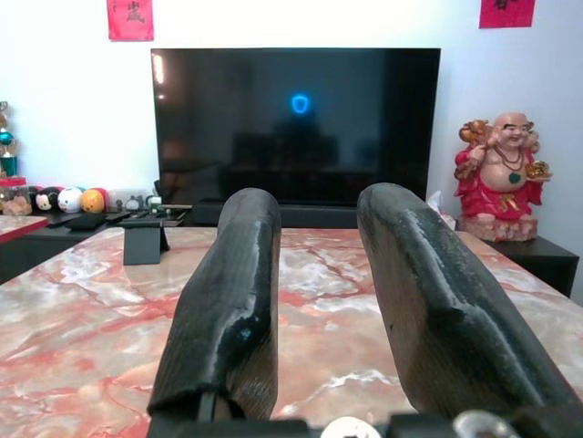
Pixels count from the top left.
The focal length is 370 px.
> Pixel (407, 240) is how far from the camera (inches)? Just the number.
2.8
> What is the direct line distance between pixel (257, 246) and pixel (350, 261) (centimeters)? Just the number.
60.2
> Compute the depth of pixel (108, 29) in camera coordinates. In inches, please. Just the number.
58.8
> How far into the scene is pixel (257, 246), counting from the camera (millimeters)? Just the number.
72
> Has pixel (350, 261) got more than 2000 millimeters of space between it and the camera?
no
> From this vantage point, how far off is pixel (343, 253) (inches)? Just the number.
27.5
